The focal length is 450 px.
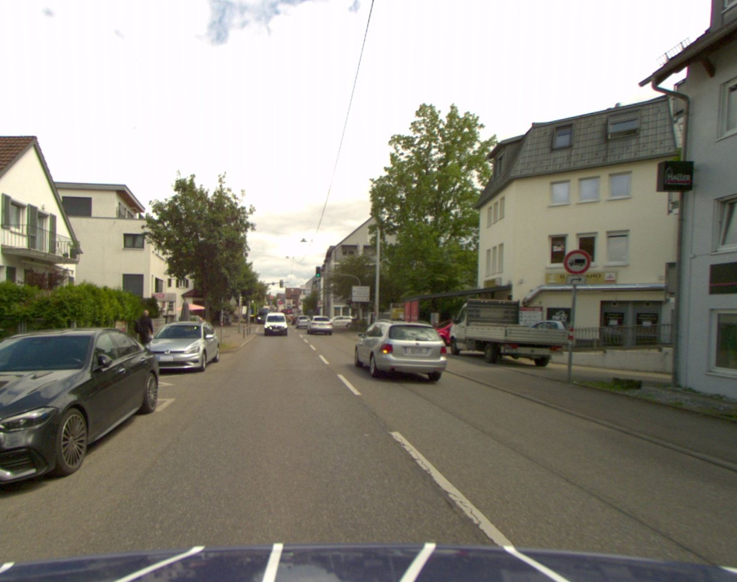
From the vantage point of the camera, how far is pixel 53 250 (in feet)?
61.5

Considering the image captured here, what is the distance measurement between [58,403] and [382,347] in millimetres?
7725

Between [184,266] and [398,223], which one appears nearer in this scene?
[184,266]

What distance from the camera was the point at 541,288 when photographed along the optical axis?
2581 centimetres

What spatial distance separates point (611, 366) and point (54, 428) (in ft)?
60.4

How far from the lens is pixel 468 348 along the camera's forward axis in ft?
62.0

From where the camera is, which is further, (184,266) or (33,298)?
(184,266)

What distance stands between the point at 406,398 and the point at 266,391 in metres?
3.00

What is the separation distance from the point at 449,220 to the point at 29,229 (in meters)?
31.6

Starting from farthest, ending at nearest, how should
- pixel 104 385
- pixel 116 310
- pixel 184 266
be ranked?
pixel 184 266
pixel 116 310
pixel 104 385

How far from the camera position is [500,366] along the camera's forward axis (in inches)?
650

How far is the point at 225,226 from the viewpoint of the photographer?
16.9 m

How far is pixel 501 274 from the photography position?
2919 centimetres

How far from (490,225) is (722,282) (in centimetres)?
2037

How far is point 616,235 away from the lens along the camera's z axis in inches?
989

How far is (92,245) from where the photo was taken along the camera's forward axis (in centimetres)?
2725

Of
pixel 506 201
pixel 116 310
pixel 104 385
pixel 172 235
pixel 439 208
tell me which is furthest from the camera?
pixel 439 208

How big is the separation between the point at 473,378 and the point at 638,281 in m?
14.9

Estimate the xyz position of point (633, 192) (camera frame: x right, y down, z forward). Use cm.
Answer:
(1211, -460, 2493)

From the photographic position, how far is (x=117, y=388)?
17.2ft

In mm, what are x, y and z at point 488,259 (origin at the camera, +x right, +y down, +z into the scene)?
(7361, -1984, 32056)

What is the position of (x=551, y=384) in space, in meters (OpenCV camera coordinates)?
(4.47, 2.44, 12.60)

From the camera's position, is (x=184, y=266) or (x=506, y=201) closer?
(x=184, y=266)
